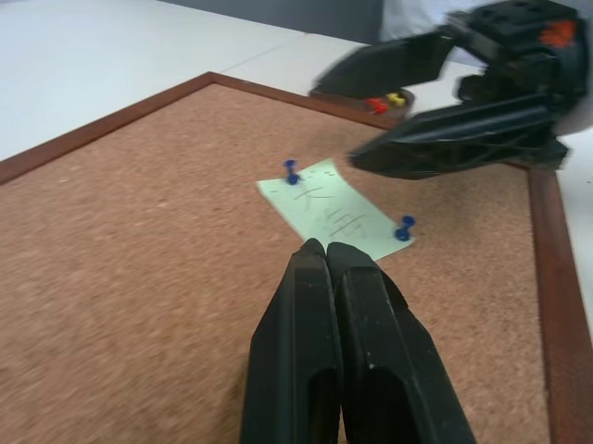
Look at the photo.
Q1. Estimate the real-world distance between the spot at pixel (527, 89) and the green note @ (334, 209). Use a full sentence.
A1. The distance separating the spot at pixel (527, 89) and the green note @ (334, 209) is roughly 99 millimeters.

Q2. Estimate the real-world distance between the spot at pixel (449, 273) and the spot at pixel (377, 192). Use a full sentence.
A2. The distance separating the spot at pixel (449, 273) and the spot at pixel (377, 192) is roughly 64 millimeters.

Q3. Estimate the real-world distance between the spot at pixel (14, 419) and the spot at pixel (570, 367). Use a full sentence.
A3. The distance separating the spot at pixel (14, 419) and the spot at pixel (570, 367) is roughly 183 millimeters.

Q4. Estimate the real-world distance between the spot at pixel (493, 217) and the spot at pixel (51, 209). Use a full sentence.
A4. The distance separating the spot at pixel (493, 217) and the spot at pixel (51, 209) is roughly 227 millimeters.

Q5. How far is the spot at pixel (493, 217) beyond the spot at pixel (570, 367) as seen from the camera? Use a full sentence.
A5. The additional distance from the camera to the spot at pixel (493, 217), beyond the spot at pixel (570, 367), is 69 millimeters.

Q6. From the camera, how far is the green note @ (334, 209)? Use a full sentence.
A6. From where the picture was taken, the green note @ (334, 209) is about 192 millimeters away.

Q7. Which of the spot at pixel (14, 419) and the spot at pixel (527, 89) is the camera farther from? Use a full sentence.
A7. Between the spot at pixel (14, 419) and the spot at pixel (527, 89), the one lying at greater depth is the spot at pixel (527, 89).

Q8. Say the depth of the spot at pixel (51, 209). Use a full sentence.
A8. The camera sees the spot at pixel (51, 209) at a depth of 172 millimeters.

